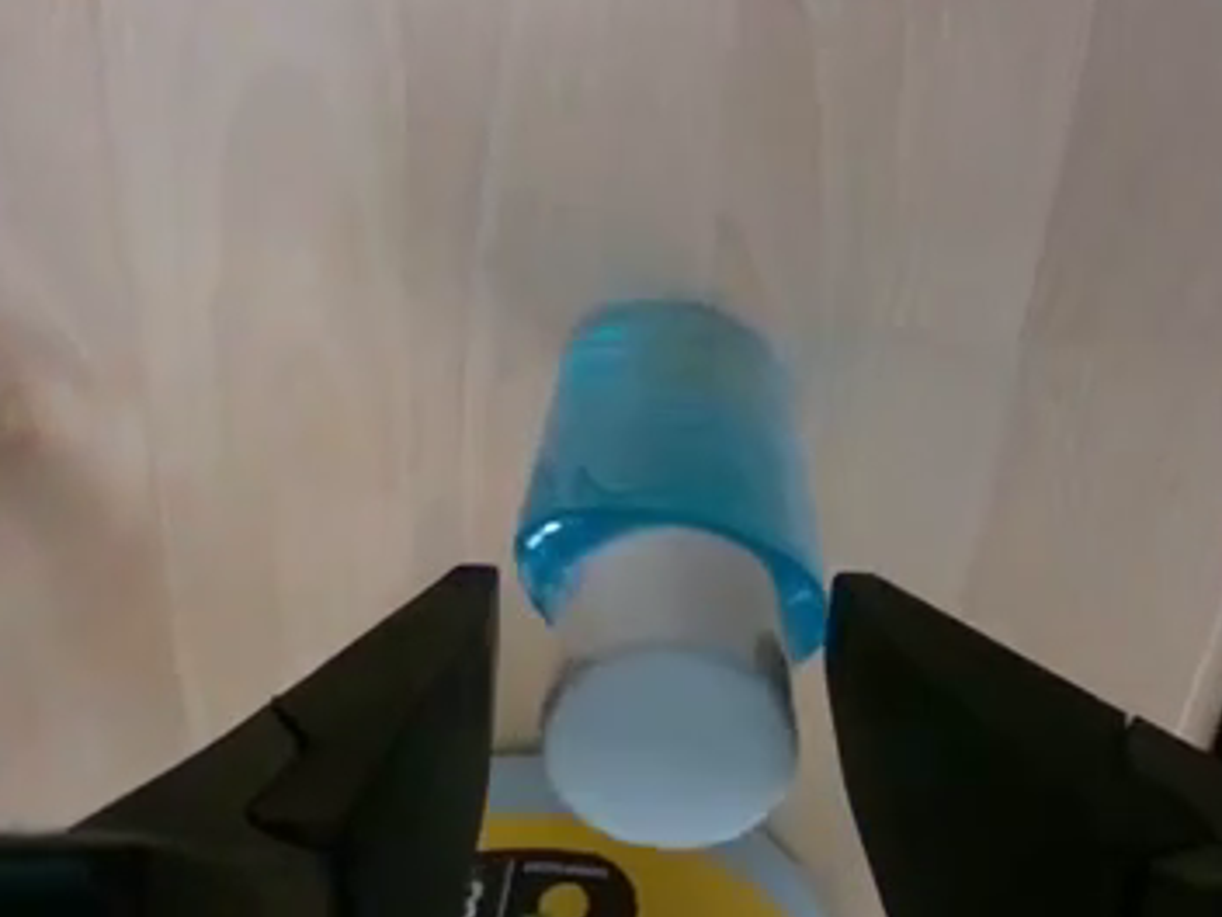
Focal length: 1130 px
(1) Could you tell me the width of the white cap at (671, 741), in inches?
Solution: 0.8 in
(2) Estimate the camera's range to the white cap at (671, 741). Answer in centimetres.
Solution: 9.6 cm
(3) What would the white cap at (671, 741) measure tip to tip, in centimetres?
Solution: 2.8 cm
